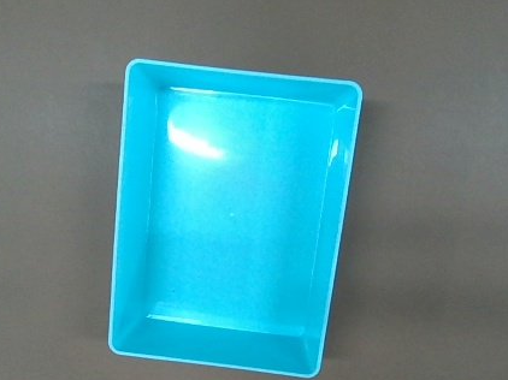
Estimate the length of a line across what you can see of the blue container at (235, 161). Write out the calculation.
True size ≈ 32.4 cm
Edge pixels: (214, 365), (245, 70)
Size in the image = sqrt((245 - 214)^2 + (365 - 70)^2) = 297 px
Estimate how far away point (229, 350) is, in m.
0.568
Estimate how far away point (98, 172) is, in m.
0.592
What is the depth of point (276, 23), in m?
0.551
